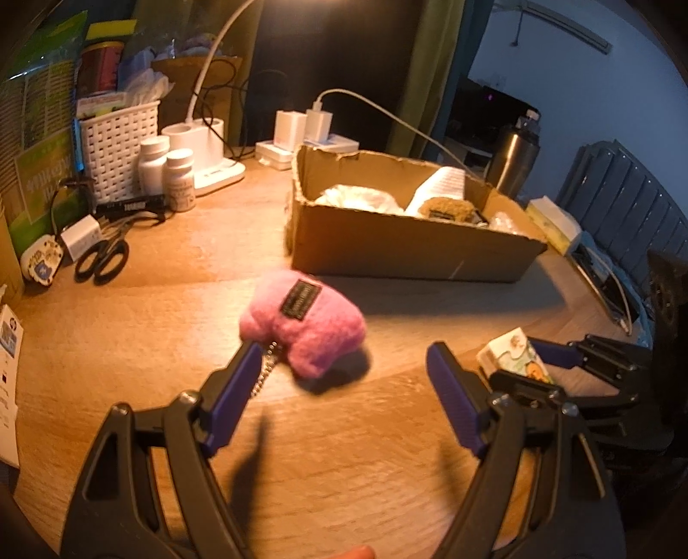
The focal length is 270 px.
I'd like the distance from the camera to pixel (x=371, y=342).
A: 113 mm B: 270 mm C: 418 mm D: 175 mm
D
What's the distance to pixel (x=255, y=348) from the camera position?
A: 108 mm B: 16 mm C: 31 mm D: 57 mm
A
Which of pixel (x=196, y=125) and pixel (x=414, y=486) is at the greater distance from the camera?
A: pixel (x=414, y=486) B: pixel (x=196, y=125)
B
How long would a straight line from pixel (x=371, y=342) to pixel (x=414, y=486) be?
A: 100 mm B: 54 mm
A
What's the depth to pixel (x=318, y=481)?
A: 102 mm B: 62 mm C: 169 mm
A
